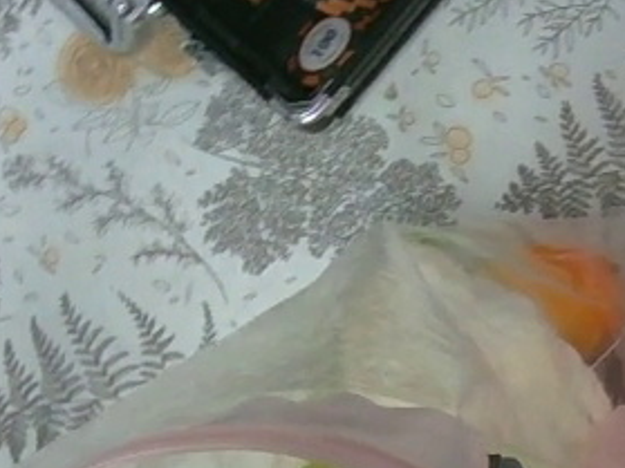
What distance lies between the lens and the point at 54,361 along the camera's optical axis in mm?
485

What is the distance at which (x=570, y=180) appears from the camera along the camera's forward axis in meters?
0.413

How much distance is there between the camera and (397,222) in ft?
1.432

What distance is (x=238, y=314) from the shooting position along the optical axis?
0.459m

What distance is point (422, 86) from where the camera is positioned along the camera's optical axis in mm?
440

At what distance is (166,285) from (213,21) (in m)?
0.122

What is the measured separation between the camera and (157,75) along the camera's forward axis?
483mm

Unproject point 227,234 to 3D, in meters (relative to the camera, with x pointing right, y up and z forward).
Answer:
(-0.037, -0.001, 0.463)

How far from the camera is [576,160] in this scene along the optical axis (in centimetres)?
41.3

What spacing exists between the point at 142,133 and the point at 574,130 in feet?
0.661

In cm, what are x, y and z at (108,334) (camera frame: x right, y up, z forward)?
(-9.4, -4.9, 47.7)

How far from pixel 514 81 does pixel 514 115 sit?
0.048 ft

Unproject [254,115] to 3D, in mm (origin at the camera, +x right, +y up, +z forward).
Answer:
(-24, 53, 465)

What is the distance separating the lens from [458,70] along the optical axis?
43.6 centimetres

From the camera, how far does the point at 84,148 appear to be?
49.2cm
